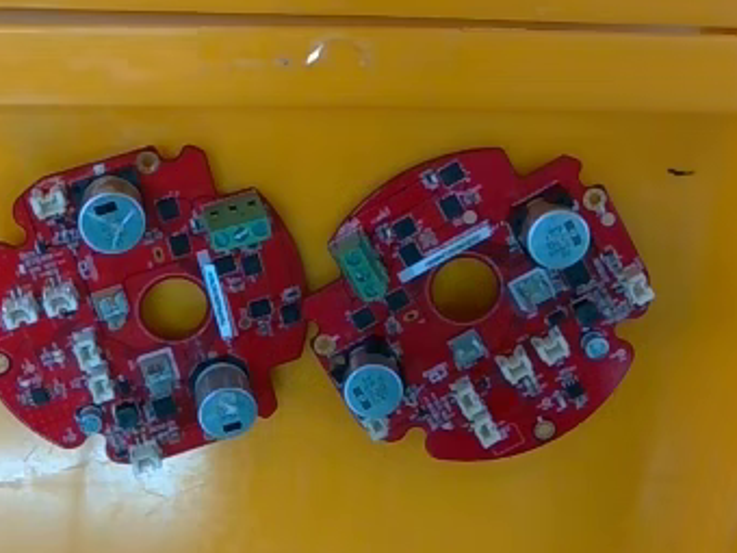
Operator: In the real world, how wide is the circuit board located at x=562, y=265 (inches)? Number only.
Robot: 3.5
